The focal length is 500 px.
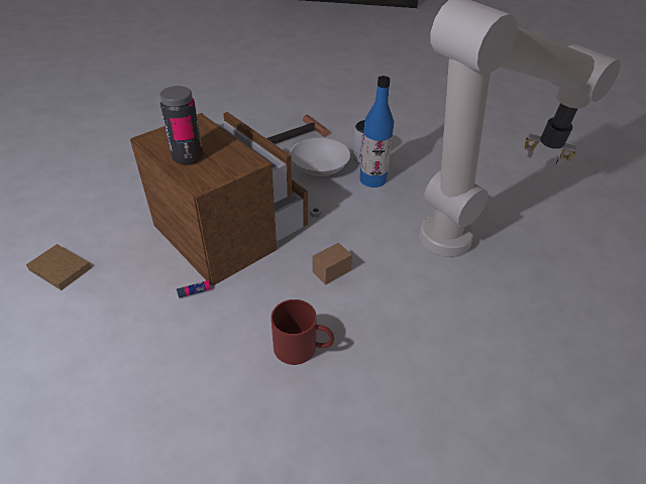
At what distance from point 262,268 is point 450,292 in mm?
428

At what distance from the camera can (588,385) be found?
0.953m

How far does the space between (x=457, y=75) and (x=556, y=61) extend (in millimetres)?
250

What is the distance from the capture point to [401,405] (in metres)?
0.914

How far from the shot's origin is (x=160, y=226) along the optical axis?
1.213 m

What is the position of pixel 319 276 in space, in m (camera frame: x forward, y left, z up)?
(1.132, 0.008, -0.079)

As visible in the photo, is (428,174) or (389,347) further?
(428,174)

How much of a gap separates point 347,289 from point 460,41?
0.552m

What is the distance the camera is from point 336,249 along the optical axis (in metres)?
1.133

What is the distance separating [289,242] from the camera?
122.5 centimetres

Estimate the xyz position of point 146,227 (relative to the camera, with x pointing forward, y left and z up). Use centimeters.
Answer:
(125.4, 44.1, 3.7)

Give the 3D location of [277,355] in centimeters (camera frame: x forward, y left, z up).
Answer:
(97.8, 9.0, -22.2)

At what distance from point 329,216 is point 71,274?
0.620 m

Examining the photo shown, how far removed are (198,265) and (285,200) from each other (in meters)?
0.273

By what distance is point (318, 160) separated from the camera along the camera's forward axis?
58.15 inches

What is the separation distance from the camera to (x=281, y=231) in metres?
1.203

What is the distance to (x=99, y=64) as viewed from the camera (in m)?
1.934

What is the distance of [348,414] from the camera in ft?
2.950

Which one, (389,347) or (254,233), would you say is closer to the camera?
(389,347)

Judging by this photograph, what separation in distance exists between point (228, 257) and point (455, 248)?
52.5cm

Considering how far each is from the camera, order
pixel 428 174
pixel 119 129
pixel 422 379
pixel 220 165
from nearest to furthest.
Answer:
pixel 422 379 < pixel 220 165 < pixel 428 174 < pixel 119 129

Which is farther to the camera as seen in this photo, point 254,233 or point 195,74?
point 195,74

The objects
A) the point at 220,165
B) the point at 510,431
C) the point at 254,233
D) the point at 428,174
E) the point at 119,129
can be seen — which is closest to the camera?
the point at 510,431
